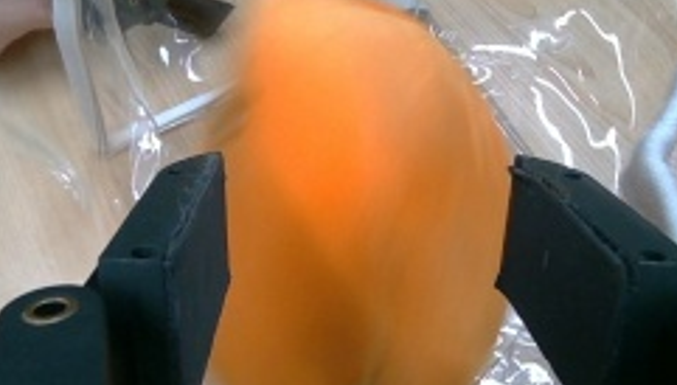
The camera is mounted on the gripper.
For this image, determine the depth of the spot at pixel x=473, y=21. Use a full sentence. In camera coordinates, the spot at pixel x=473, y=21 has a depth of 0.355 meters.
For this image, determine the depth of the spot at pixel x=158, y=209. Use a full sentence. In camera coordinates, the spot at pixel x=158, y=209 has a depth of 0.086 meters.
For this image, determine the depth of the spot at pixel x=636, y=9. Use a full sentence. In camera coordinates, the spot at pixel x=636, y=9 has a depth of 0.359 meters.
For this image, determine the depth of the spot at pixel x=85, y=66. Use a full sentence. In camera coordinates, the spot at pixel x=85, y=66 has a depth of 0.252 meters.
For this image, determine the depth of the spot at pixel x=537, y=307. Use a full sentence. In camera coordinates, the spot at pixel x=537, y=307 has a depth of 0.095 meters.
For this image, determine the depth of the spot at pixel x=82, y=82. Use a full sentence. In camera coordinates, the spot at pixel x=82, y=82 has a depth of 0.258 meters.
